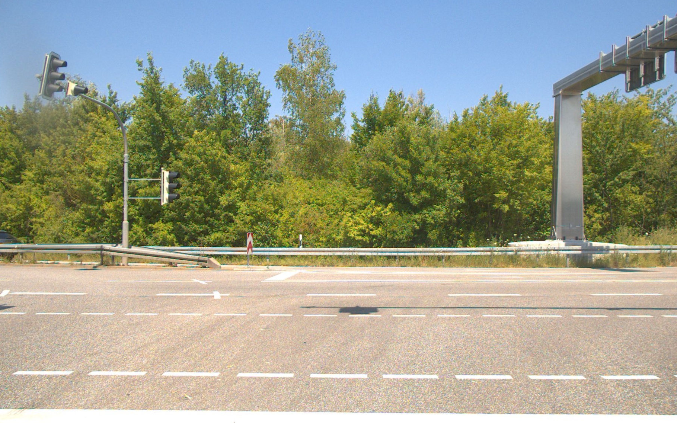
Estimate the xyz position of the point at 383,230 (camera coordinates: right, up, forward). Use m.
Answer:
(2.08, -0.82, 27.82)

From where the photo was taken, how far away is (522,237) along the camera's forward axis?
30880 millimetres

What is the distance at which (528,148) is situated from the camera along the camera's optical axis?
93.7 feet

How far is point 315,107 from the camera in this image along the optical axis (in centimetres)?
3790

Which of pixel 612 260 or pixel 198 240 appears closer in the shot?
pixel 612 260

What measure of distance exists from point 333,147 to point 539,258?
18.5 meters

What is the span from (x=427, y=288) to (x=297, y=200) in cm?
1864

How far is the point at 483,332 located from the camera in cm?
768

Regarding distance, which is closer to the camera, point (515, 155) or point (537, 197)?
point (515, 155)

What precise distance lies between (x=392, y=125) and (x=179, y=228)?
12.9 metres

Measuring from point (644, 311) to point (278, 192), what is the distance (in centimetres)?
2415

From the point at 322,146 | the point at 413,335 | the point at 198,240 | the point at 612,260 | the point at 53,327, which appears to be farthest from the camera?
the point at 322,146

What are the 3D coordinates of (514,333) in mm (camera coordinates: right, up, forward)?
(2265, -1500, 7693)

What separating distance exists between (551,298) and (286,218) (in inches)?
769

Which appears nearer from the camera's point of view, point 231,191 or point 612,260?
point 612,260

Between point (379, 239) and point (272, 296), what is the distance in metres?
17.1

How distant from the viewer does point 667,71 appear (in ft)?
70.2

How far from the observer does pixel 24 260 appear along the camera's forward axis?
24.4m

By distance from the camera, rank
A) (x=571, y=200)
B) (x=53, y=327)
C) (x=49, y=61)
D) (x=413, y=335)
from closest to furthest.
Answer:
(x=413, y=335) → (x=53, y=327) → (x=49, y=61) → (x=571, y=200)

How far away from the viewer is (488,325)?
8135 millimetres

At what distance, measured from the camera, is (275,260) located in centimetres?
2714

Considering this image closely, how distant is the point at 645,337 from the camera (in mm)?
7307

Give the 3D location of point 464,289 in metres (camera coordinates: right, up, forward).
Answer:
(2.78, -1.64, 13.21)
